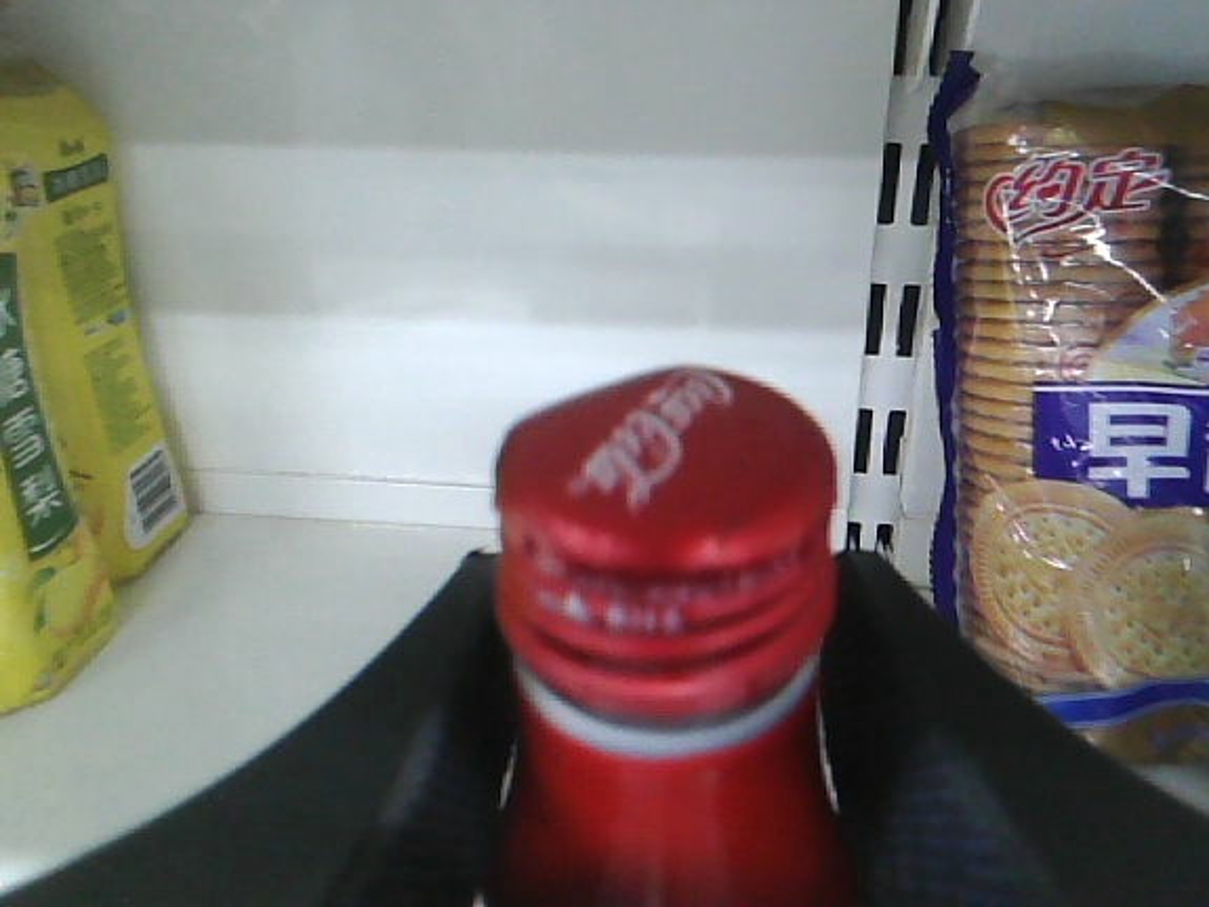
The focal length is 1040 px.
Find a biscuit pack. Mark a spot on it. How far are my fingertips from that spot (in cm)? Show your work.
Where the fingertips would meet: at (675, 628), depth ≈ 12.0 cm
Biscuit pack: at (1142, 259), depth ≈ 26.8 cm
Forward = object depth − fingertip depth = 26.8 − 12.0 = 14.8 cm
Right of the fingertips ≈ 11.9 cm
Down from the fingertips ≈ -5.8 cm
Distance = √(forward² + right² + down²) = √(14.8² + 11.9² + (-5.8)²) = 19.9 cm
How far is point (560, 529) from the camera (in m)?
0.079
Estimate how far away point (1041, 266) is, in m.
0.274
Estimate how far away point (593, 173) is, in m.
0.353
